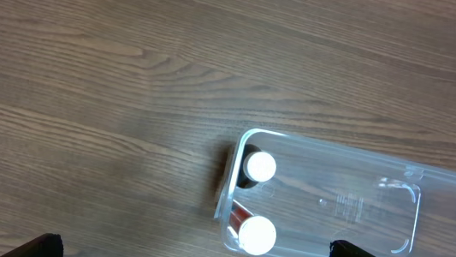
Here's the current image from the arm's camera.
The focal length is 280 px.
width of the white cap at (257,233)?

34 millimeters

